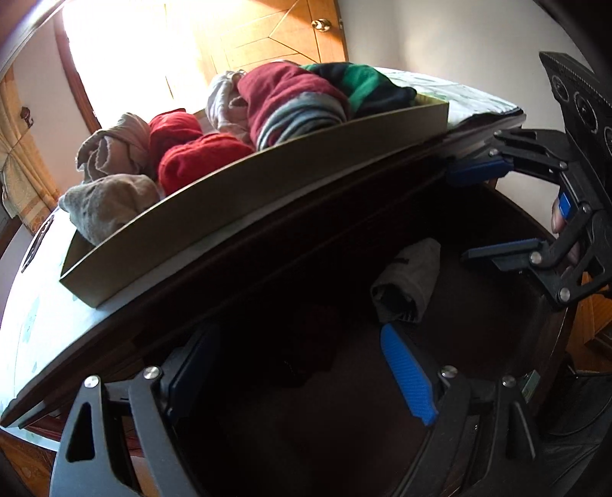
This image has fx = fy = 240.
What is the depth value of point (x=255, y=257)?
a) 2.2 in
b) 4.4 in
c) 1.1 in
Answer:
b)
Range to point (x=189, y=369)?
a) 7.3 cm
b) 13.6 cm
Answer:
a)
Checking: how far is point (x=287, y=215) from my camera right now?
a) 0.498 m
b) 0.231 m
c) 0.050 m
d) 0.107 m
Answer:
d)
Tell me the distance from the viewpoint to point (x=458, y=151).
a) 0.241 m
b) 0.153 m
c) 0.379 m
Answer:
b)
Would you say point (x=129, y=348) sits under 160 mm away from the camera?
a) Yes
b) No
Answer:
a)
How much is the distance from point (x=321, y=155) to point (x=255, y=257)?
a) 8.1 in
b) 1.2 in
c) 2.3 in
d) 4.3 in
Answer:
c)
